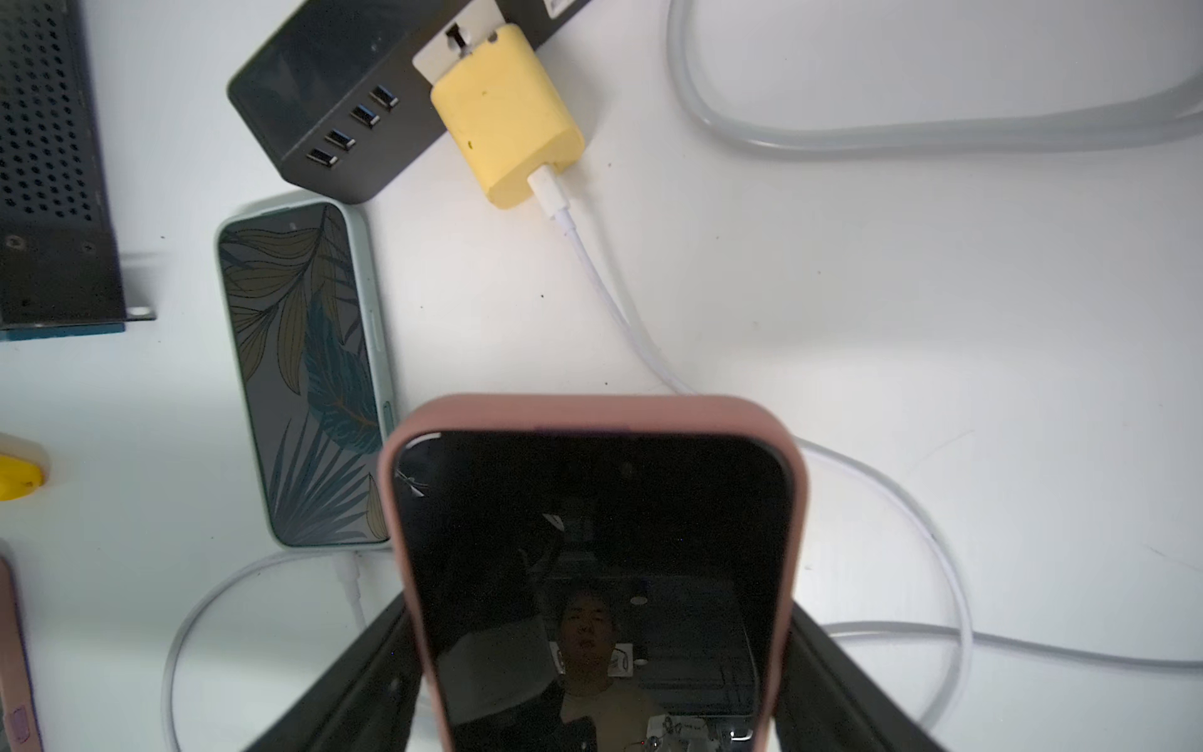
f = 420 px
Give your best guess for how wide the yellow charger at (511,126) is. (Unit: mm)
40

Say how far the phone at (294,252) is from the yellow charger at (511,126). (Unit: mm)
114

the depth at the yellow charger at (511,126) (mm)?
152

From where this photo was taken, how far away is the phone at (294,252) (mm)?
187

